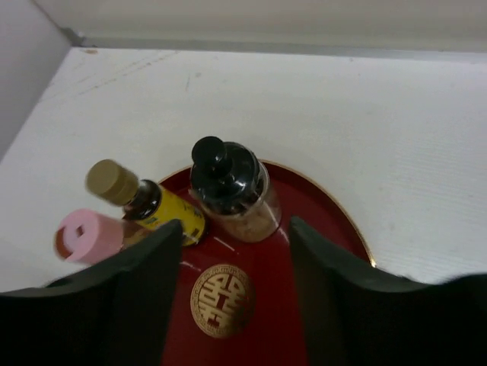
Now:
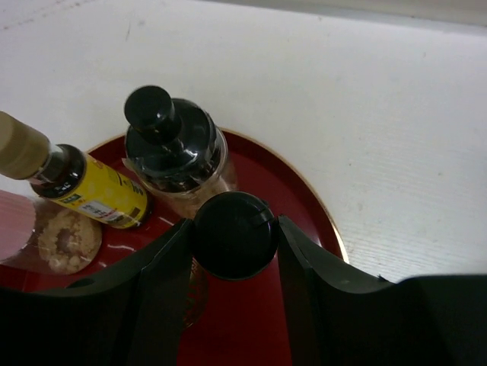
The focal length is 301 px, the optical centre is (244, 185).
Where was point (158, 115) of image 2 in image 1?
[216, 158]
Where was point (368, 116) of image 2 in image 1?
[398, 144]
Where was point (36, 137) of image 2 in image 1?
[131, 177]
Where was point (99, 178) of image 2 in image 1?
[170, 205]
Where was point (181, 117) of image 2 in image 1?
[232, 157]
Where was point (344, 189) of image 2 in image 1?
[376, 211]
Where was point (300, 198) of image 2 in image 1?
[335, 220]
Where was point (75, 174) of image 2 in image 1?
[154, 203]
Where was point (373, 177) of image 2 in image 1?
[403, 200]
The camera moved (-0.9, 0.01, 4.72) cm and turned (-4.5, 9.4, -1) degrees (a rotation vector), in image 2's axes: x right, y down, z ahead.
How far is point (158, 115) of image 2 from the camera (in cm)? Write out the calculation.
Same point in image 1: (216, 158)
Lens distortion: small
With the camera's turn undone = (216, 158) rotated by (4.5, -9.4, 1) degrees = (165, 132)
Disparity in y = 132 - 115 = 17 px
Pixels from centre = 132 - 185 = -53 px
Depth = (focal length * move down - pixels from centre * move ahead) / disparity = (301 * 0.01 - (-53) * 4.72) / 17 = (3.01 - (-250.16)) / 17 = 253.17 / 17 = 14.9 cm
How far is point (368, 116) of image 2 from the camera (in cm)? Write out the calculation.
Same point in image 1: (398, 144)
Lens distortion: small
With the camera's turn undone = (398, 144) rotated by (4.5, -9.4, 1) degrees = (342, 125)
Disparity in x = 342 - 368 = -26 px
Pixels from centre = 342 - 244 = 98 px
Depth = (focal length * move right - pixels from centre * move ahead) / disparity = (301 * (-0.9) - 98 * 4.72) / (-26) = (-270.9 - 462.56) / (-26) = -733.46 / (-26) = 28.2 cm
